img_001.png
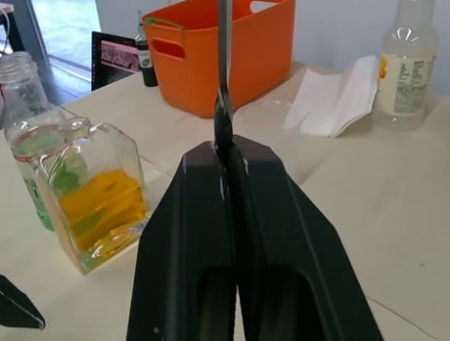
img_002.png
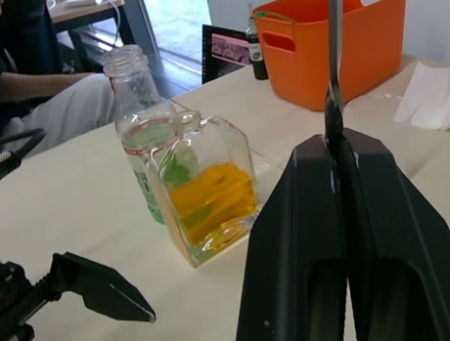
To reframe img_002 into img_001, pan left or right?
right
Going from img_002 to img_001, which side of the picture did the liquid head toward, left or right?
left
